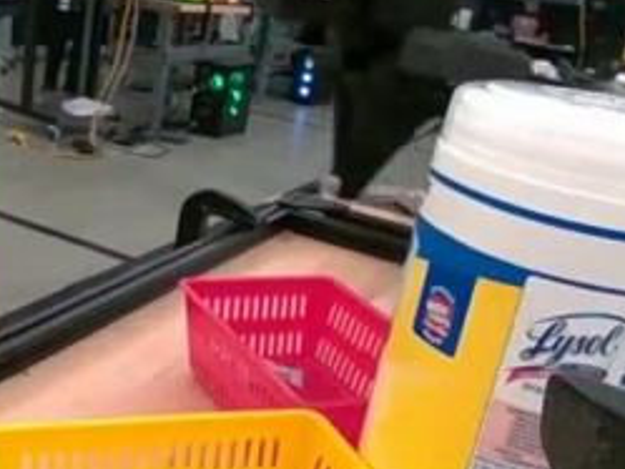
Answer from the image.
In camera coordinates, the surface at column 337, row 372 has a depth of 531mm.
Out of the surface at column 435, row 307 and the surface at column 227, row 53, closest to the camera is the surface at column 435, row 307.
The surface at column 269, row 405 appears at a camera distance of 408mm.
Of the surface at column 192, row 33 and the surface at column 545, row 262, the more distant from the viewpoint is the surface at column 192, row 33.
